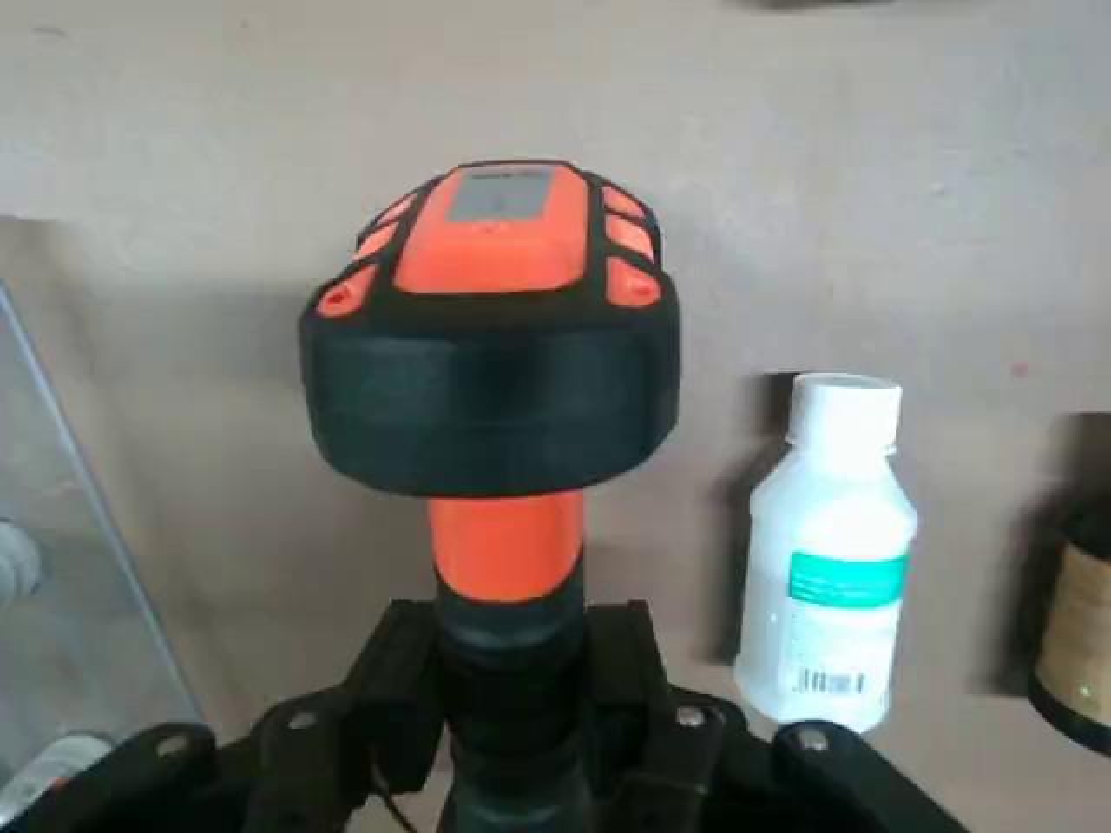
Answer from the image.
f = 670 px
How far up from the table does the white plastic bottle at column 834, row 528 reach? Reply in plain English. As it sits, the white plastic bottle at column 834, row 528 is 43 mm tall.
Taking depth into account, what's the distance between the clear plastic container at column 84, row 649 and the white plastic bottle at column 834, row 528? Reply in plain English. The Euclidean distance from the clear plastic container at column 84, row 649 to the white plastic bottle at column 834, row 528 measures 253 mm.
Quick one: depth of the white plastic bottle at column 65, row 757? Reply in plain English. From the viewpoint of this photo, the white plastic bottle at column 65, row 757 is 230 mm away.
